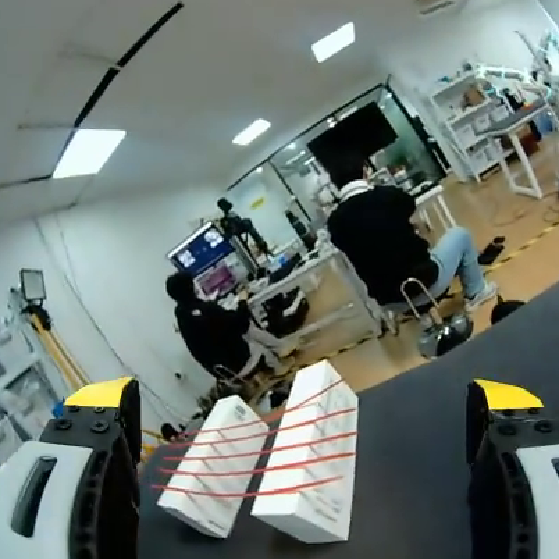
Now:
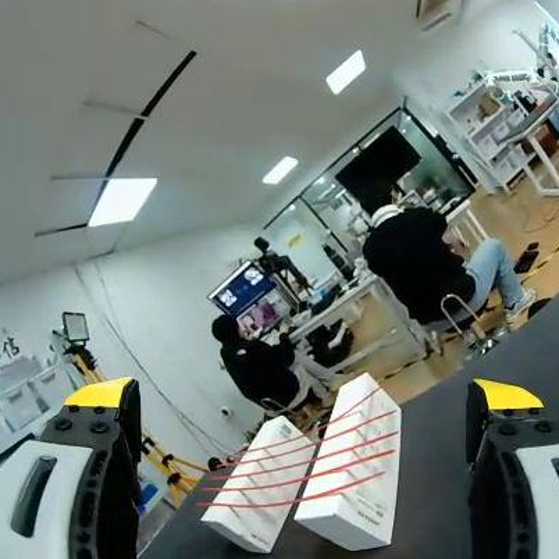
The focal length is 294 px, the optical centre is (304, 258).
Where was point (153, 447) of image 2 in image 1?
hidden
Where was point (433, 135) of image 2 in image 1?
[411, 116]
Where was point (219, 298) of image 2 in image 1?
[177, 258]
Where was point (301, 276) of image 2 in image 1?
[261, 240]
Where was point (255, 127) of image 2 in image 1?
[231, 86]
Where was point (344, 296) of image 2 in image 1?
[303, 266]
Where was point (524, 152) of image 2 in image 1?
[502, 147]
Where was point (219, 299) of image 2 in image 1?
[177, 259]
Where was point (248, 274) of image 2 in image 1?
[208, 235]
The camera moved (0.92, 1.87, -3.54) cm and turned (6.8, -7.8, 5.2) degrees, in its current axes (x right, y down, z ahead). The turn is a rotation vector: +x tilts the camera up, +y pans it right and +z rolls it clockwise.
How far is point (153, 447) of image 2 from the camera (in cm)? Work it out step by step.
Same point in image 1: hidden, so can't triangulate
Estimated depth ≈ 166.7 cm
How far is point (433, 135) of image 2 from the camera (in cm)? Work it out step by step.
Same point in image 1: (411, 116)
Lens distortion: too large to triangulate
Estimated depth ≈ 485.8 cm
